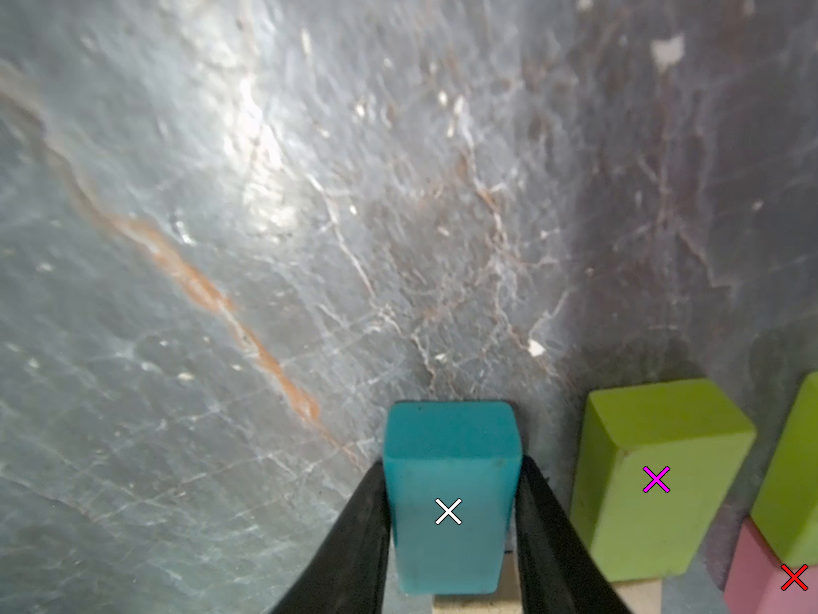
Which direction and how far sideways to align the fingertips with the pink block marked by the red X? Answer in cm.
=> right: 10.5 cm
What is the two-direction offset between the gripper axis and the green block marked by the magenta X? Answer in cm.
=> right: 4.5 cm, then up: 2.1 cm
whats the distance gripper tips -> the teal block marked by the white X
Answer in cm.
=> 1.3 cm
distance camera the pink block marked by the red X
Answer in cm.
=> 10.4 cm
